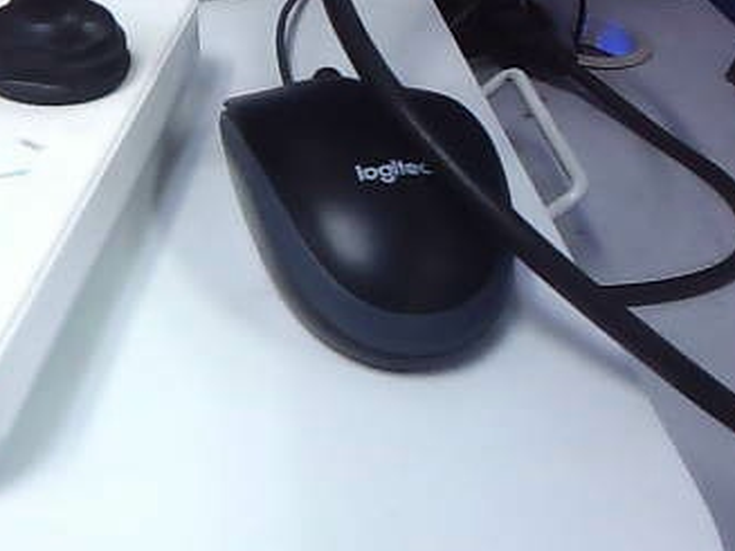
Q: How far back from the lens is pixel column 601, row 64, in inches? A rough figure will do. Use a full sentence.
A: The distance from the camera to pixel column 601, row 64 is 20 inches.
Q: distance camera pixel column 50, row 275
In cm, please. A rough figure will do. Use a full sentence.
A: From the lens, pixel column 50, row 275 is about 19 centimetres away.
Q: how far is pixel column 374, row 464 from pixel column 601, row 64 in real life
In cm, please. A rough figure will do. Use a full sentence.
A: Pixel column 601, row 64 and pixel column 374, row 464 are 34 centimetres apart.
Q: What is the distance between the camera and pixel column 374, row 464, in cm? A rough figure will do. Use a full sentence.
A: Looking through the camera, pixel column 374, row 464 is about 20 centimetres away.
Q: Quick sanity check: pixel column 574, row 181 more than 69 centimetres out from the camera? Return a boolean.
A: false
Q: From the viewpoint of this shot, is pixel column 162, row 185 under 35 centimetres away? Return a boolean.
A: true
